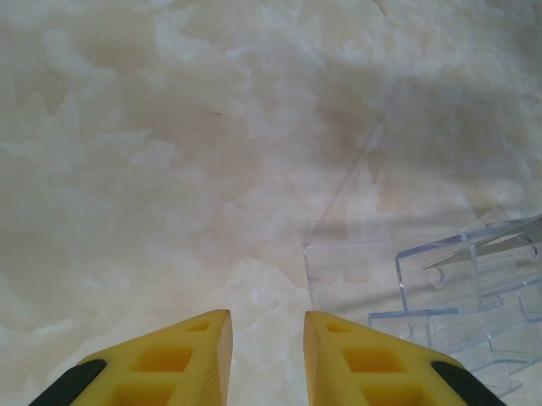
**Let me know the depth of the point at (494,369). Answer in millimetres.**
In camera coordinates, the point at (494,369) has a depth of 223 millimetres.

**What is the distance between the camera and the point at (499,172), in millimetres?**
Along the camera's viewing axis, the point at (499,172) is 258 millimetres out.

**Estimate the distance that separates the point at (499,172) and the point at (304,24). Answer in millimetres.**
A straight line from the point at (499,172) to the point at (304,24) would be 189 millimetres long.

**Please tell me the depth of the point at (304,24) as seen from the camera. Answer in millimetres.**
The photo places the point at (304,24) at a depth of 208 millimetres.

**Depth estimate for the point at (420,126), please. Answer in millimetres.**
Relative to the camera, the point at (420,126) sits at a depth of 233 millimetres.

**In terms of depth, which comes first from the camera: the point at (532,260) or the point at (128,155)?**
Between the point at (532,260) and the point at (128,155), the one closer to the camera is the point at (128,155).

